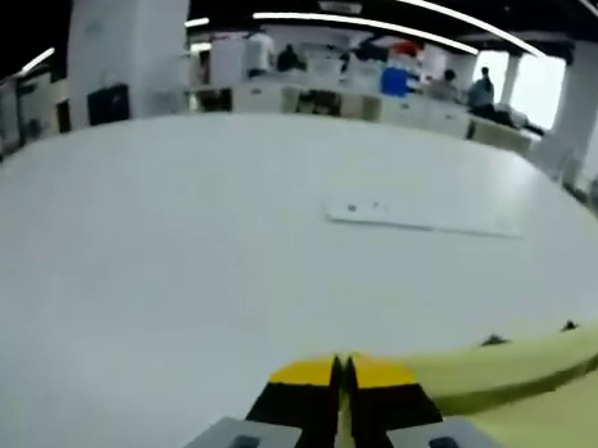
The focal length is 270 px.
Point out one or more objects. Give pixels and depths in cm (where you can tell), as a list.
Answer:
- white table [176, 248]: 24.9 cm
- cloth [561, 425]
- yellow garment [548, 389]: 10.2 cm

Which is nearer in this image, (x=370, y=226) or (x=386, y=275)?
(x=386, y=275)

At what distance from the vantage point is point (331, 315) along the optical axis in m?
0.190

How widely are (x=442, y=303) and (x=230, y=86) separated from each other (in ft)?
7.046

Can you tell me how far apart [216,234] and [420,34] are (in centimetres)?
703.8

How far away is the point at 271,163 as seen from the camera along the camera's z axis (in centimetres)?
44.0

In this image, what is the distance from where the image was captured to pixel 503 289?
0.678 ft

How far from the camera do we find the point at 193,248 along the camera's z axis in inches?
9.86

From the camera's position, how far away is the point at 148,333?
16.6 centimetres

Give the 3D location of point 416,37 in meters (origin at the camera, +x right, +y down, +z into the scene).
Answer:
(2.574, -4.545, 4.961)

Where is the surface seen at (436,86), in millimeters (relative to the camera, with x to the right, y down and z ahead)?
(2149, -2307, 3634)

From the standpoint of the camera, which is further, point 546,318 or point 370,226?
point 370,226

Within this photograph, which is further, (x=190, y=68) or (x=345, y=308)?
(x=190, y=68)

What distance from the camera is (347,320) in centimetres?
18.6

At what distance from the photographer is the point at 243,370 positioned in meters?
0.150

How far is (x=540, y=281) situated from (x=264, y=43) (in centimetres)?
427.9

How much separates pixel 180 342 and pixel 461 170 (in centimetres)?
57.5

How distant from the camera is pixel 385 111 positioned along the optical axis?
1926mm
